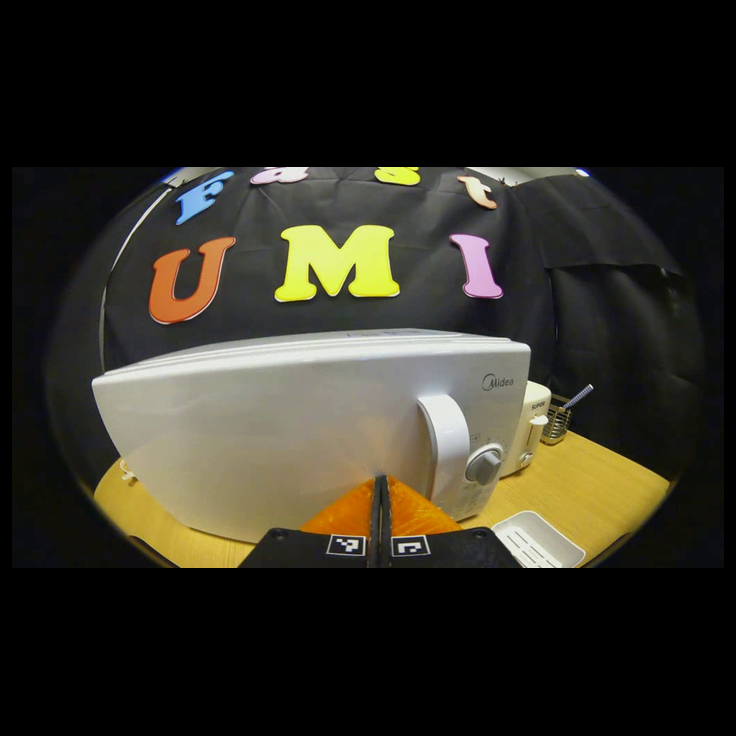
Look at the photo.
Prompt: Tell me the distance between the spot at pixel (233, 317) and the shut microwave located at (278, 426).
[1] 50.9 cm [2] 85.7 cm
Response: 1

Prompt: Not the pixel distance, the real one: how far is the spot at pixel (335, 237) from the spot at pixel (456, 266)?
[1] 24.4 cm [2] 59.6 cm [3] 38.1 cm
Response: 3

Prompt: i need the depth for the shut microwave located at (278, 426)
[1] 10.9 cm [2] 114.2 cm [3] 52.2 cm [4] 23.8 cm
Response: 1

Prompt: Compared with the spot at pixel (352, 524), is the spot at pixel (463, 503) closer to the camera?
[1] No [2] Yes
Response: 1

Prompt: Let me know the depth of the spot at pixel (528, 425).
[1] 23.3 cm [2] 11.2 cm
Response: 1

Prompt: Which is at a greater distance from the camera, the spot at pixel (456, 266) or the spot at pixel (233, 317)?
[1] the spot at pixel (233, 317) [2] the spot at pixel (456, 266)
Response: 2

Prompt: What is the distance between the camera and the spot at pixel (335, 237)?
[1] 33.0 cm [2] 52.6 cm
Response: 2

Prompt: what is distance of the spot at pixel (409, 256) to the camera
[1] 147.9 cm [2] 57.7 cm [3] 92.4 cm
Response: 2

